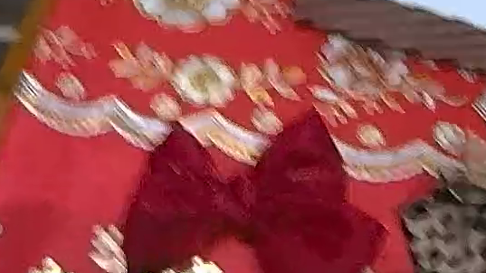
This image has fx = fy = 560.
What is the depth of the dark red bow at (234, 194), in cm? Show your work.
Actual size ~ 10.4 cm
Opposite edges: (142, 175), (380, 224)
Size in the image = sqrt((380 - 142)**2 + (224 - 175)**2) = 243 px
Depth = focal length * actual size / size in the image = 560 * 10.4 / 243 = 24.0 cm
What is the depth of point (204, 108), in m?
0.27
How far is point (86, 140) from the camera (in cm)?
25.6
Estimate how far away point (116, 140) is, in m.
0.26
